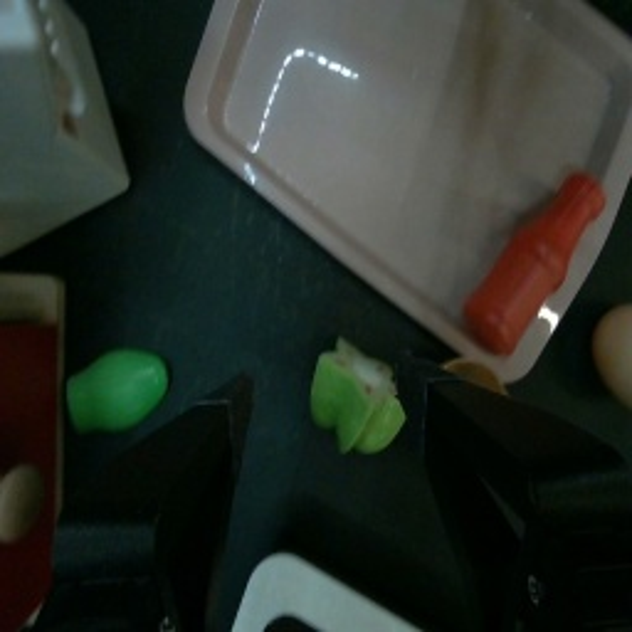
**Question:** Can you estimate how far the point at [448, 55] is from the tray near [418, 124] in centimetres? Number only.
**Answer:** 3.1

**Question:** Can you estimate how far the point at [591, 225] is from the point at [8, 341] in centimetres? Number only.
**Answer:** 28.6

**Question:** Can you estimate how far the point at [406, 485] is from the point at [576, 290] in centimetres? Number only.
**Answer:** 11.9

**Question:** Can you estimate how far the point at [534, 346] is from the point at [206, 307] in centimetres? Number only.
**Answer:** 17.7

